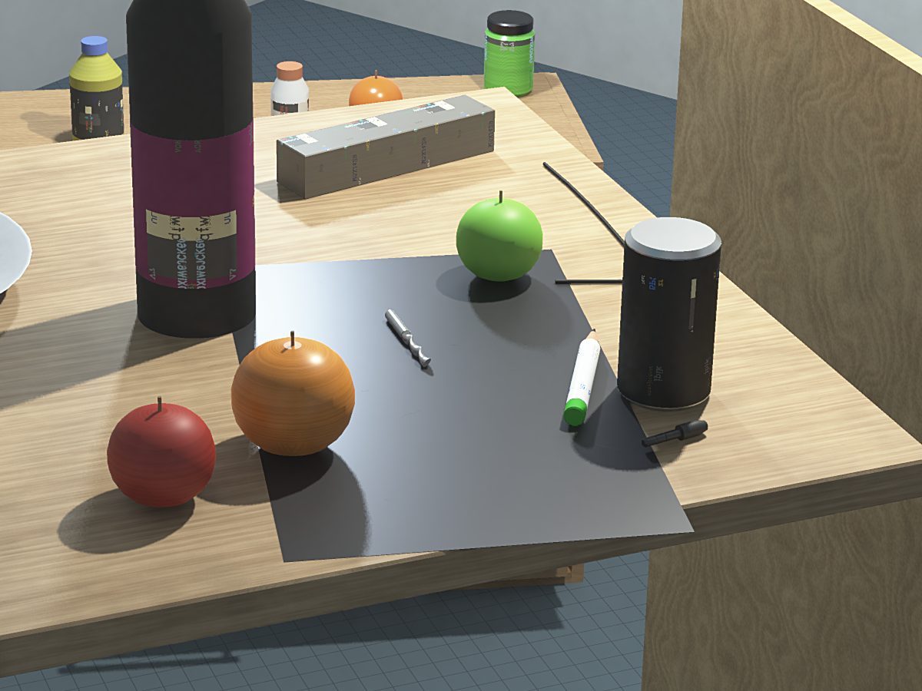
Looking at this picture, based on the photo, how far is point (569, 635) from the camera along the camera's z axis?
3.204 metres

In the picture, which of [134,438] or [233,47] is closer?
[134,438]

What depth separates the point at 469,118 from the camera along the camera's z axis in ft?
7.227

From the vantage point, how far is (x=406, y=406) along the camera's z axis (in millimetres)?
1808

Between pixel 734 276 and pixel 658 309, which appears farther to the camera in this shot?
pixel 734 276

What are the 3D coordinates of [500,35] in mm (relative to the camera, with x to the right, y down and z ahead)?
(49, -382, 3209)

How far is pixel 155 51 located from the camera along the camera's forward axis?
1.804 metres

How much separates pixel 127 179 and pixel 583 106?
272.8 cm

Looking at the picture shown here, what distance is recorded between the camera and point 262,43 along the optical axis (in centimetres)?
509.7

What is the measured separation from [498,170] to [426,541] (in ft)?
2.029

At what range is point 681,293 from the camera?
1.765 meters

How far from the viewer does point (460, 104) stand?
2224 mm

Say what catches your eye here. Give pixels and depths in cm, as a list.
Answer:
- marker (582, 381): 181.5 cm

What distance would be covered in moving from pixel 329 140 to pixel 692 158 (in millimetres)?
450

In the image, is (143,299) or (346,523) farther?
(143,299)

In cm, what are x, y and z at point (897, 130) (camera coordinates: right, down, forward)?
(35.1, -17.4, 209.9)

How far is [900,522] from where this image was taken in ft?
7.189

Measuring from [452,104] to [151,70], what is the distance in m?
0.464
